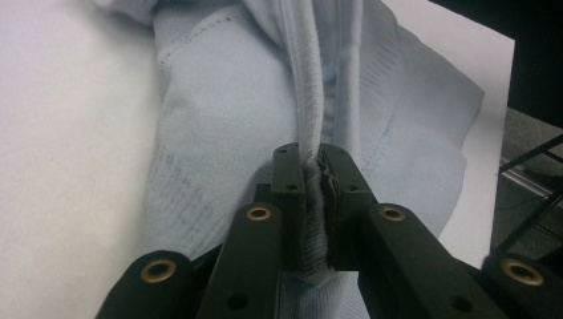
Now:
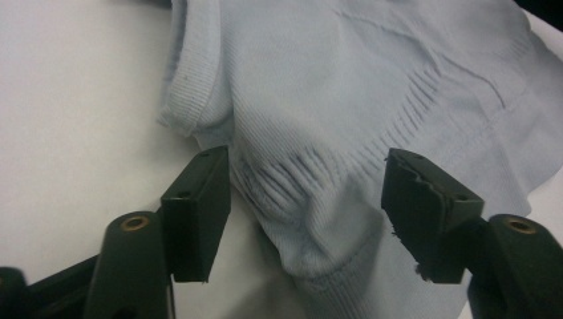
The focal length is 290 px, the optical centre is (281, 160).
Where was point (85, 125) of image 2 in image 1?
out of view
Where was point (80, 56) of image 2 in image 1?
out of view
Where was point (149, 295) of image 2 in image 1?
on the gripper
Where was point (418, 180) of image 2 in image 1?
on the gripper
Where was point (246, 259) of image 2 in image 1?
out of view
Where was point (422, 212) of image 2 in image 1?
on the gripper
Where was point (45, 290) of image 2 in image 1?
on the gripper
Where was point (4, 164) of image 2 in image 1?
out of view
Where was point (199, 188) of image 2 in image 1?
on the gripper
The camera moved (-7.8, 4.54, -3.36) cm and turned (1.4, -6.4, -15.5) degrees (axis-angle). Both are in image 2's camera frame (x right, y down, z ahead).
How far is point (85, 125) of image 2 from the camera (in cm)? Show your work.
In image 1: out of view, so can't triangulate
Depth by eye ≈ 13.4 cm
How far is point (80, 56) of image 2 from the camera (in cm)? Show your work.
In image 1: out of view, so can't triangulate
Depth by eye ≈ 15.5 cm
